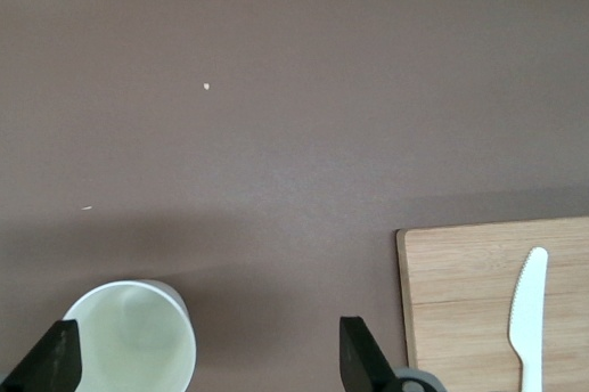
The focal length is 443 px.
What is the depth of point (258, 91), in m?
0.341
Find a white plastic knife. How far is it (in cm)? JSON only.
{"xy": [530, 319], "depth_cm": 31.1}
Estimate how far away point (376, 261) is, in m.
0.328
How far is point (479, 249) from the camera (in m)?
0.317
